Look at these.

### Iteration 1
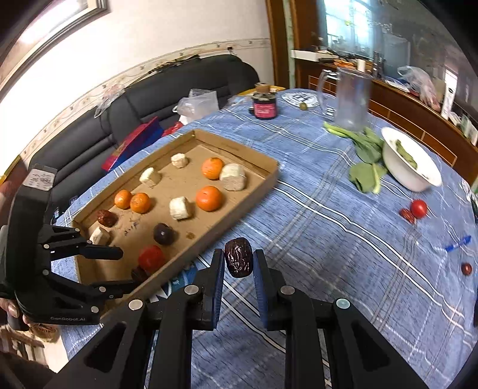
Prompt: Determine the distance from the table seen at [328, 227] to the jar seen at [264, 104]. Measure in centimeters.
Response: approx. 31.3 cm

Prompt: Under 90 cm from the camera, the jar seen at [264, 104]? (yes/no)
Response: yes


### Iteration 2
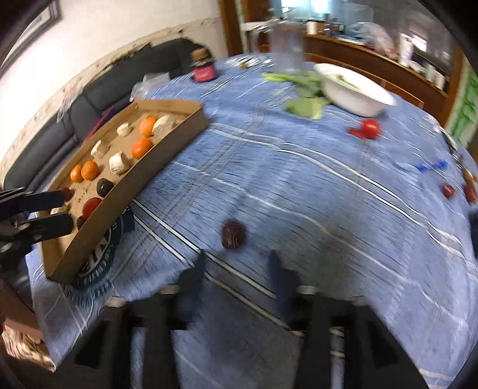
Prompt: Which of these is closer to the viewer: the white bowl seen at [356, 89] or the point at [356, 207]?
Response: the point at [356, 207]

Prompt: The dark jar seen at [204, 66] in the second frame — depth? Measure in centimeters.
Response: approx. 33.9 cm

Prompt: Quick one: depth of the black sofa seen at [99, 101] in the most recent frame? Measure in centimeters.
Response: approx. 73.8 cm

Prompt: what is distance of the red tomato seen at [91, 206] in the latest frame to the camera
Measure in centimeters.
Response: approx. 16.7 cm

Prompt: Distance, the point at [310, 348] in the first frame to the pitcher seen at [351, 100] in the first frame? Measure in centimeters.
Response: approx. 40.7 cm

